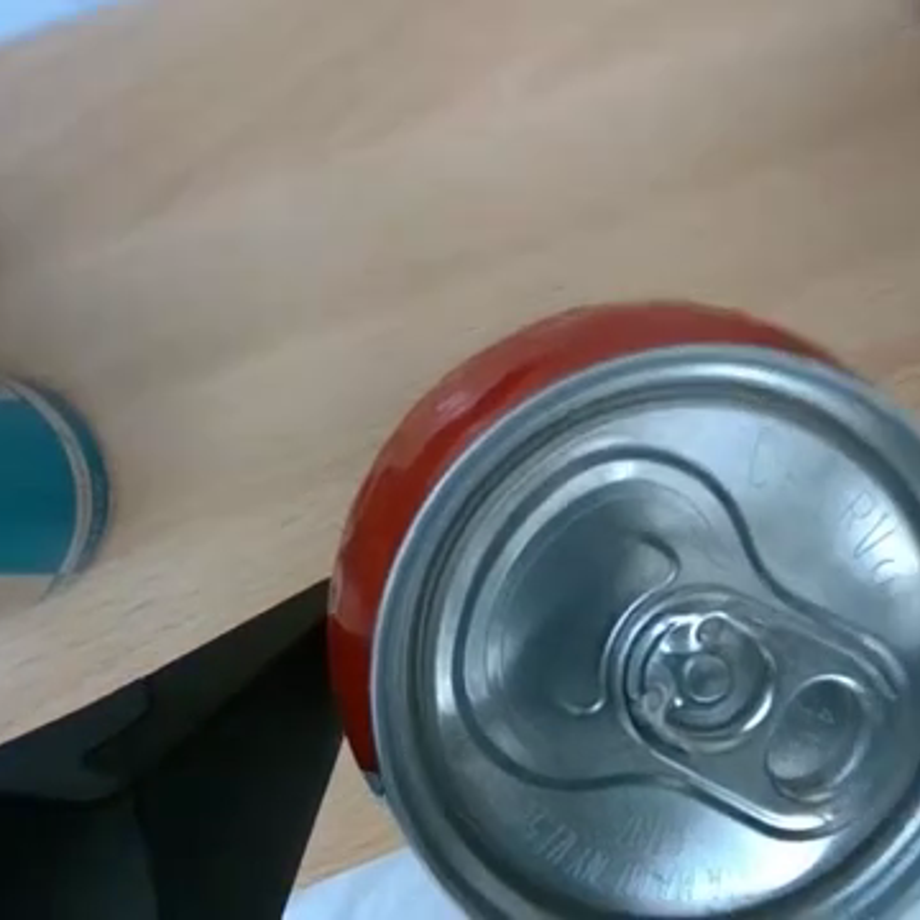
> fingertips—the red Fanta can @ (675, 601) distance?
3.8cm.
